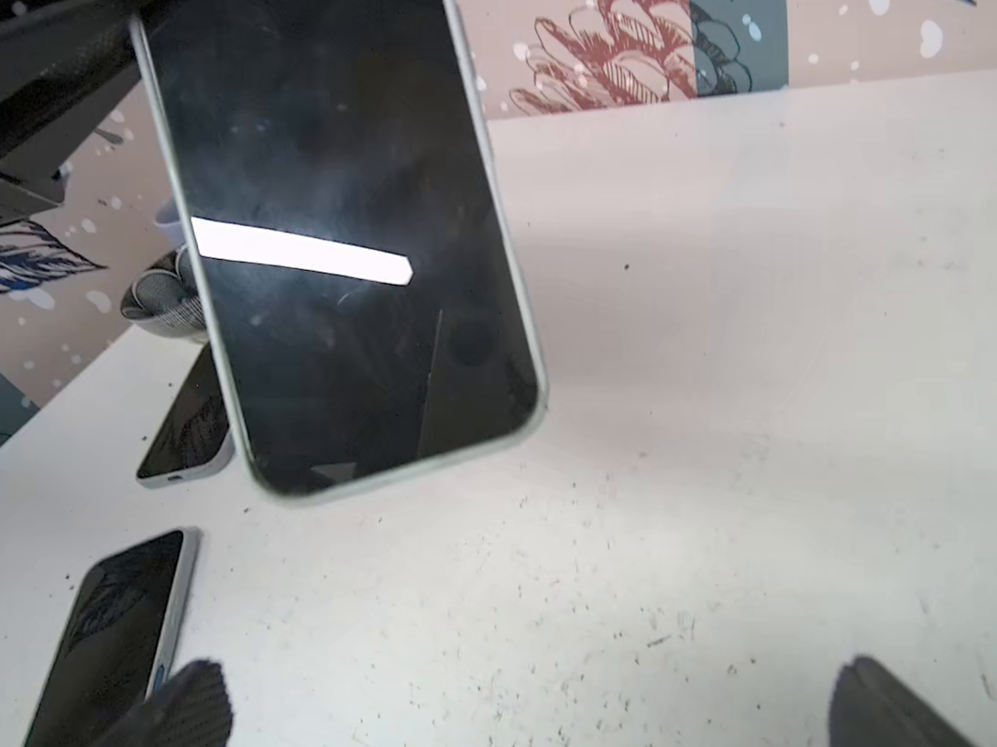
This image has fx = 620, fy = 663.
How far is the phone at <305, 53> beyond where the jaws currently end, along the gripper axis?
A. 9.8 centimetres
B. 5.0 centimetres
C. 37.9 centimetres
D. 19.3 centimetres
A
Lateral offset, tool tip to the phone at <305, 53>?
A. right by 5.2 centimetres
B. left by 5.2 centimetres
B
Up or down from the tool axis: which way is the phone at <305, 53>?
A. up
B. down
A
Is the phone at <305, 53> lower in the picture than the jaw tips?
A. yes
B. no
B
